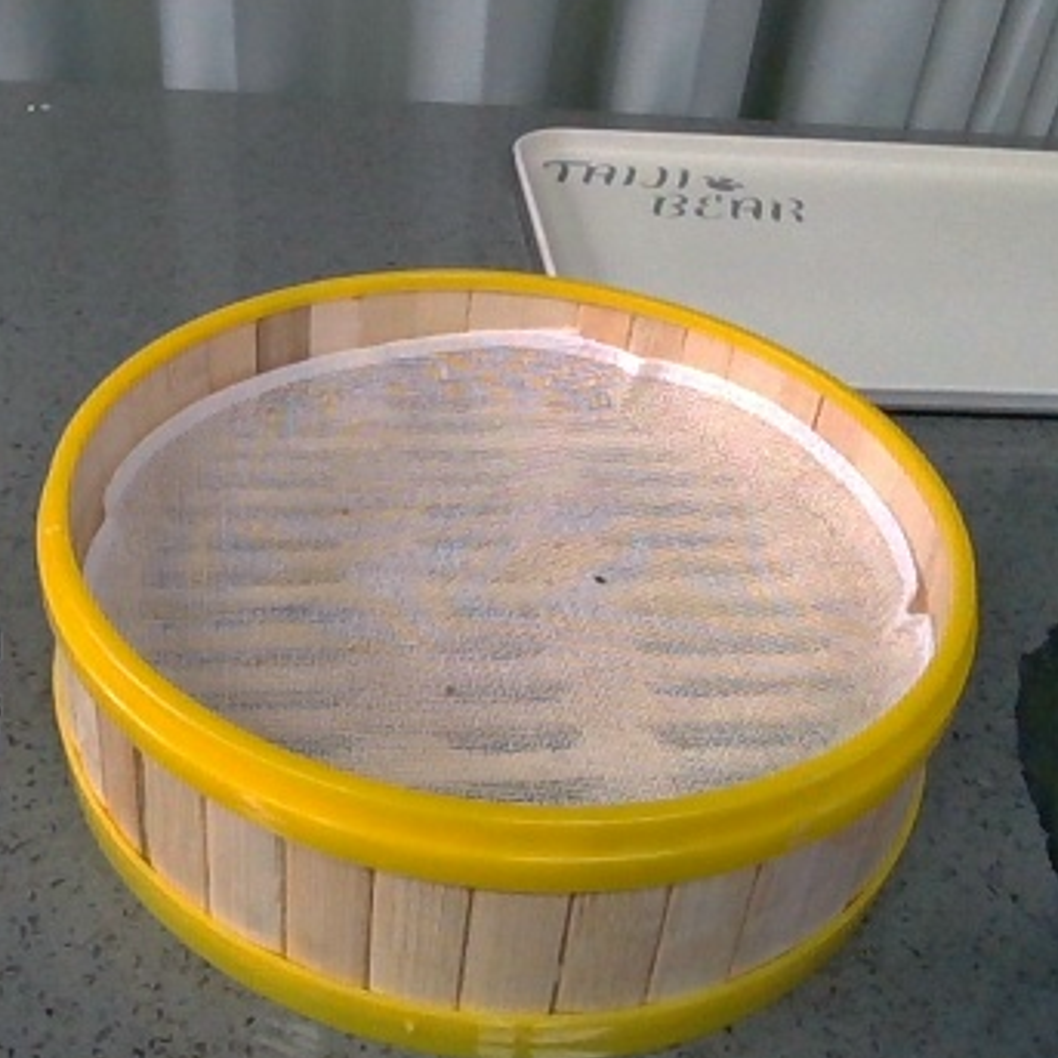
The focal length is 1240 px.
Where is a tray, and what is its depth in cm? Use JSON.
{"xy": [957, 276], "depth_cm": 57.3}
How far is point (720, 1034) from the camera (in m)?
0.25
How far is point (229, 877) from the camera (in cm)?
23.5
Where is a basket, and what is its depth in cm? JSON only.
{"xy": [430, 908], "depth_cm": 21.5}
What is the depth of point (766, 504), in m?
0.35
